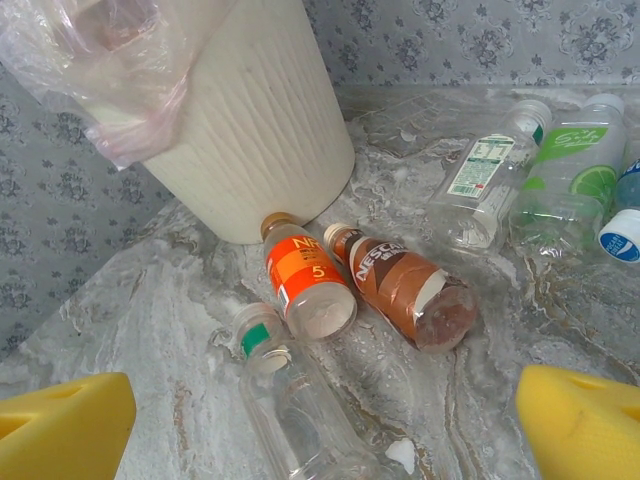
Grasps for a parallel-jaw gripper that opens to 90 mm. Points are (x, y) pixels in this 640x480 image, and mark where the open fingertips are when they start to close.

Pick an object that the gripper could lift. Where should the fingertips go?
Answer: [[354, 317], [423, 250]]

